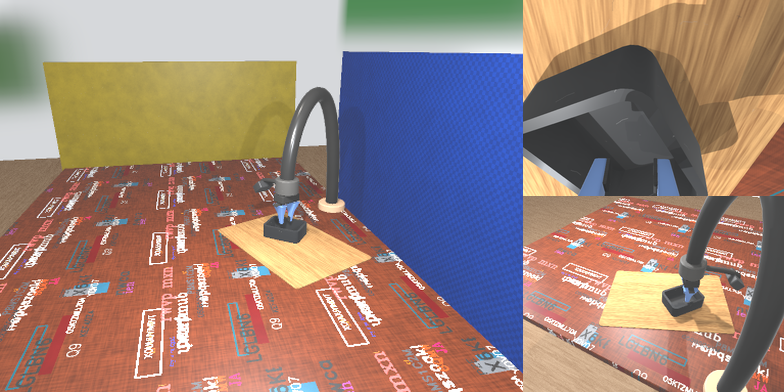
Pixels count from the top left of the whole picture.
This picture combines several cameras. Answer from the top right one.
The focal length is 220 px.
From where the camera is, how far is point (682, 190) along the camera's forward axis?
0.156m

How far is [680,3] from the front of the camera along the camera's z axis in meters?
0.099

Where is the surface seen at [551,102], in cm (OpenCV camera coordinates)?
(-4.9, 0.2, 10.2)

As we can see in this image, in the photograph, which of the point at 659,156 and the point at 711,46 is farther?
the point at 659,156

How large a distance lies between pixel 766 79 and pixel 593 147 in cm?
12.8

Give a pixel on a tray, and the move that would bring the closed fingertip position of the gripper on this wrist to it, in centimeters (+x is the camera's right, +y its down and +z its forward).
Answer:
(609, 125), offset (-1.9, -1.8, 2.7)

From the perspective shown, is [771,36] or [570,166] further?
[570,166]

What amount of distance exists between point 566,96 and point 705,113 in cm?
8.8

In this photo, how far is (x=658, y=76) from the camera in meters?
0.110

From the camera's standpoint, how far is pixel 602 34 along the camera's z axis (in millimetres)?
109

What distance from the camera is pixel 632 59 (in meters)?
0.102

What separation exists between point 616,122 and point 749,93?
0.285ft

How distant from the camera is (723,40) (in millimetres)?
110

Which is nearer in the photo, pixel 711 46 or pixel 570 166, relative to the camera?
pixel 711 46

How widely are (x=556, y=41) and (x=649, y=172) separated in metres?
0.121

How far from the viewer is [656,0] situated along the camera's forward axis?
3.86 inches

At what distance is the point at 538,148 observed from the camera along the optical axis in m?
0.122

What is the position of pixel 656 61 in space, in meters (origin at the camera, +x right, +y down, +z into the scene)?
(0.002, -0.019, 0.117)
